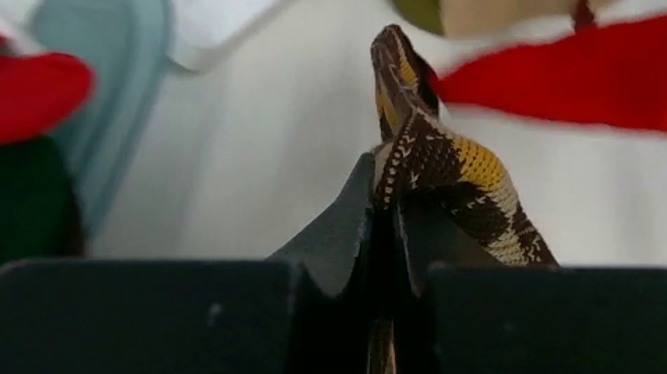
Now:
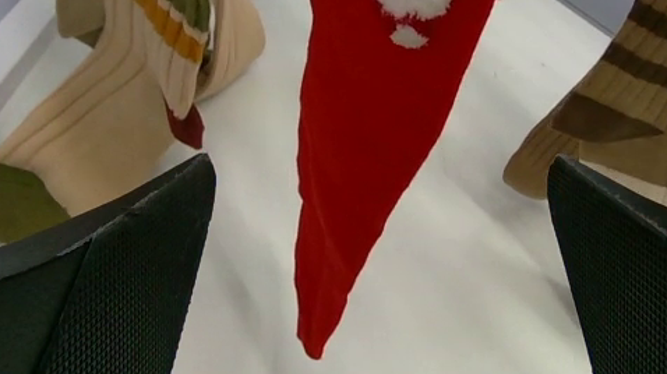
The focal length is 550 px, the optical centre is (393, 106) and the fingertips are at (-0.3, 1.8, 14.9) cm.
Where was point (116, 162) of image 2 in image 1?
[493, 3]
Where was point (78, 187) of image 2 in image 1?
[460, 3]
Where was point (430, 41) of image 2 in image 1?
out of view
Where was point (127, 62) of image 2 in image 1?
out of view
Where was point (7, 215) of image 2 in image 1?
out of view
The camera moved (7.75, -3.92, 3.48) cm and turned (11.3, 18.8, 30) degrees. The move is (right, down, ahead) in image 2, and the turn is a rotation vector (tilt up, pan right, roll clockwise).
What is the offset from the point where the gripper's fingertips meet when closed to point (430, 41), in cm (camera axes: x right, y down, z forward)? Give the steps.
Match in image 1: out of view, so can't triangulate
Depth ~ 14.2 cm
Right of the camera = (x - centre x) * depth / focal length = (430 - 393) * 14.2 / 550 = 1.0 cm
Down from the camera = (y - centre y) * depth / focal length = (41 - 106) * 14.2 / 550 = -1.7 cm
Offset = (right, down, depth) - fingertips = (1.0, -1.7, 14.2) - (-0.3, 1.8, 14.9) = (1.3, -3.5, -0.7) cm
Would closing now pinch that exact spot? no
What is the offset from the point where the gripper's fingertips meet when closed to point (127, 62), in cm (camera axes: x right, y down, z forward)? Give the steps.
Match in image 1: out of view, so can't triangulate
Depth ~ 31.2 cm
Right of the camera = (x - centre x) * depth / focal length = (127 - 393) * 31.2 / 550 = -15.1 cm
Down from the camera = (y - centre y) * depth / focal length = (62 - 106) * 31.2 / 550 = -2.5 cm
Offset = (right, down, depth) - fingertips = (-15.1, -2.5, 31.2) - (-0.3, 1.8, 14.9) = (-14.8, -4.3, 16.3) cm
Would closing now pinch that exact spot? no
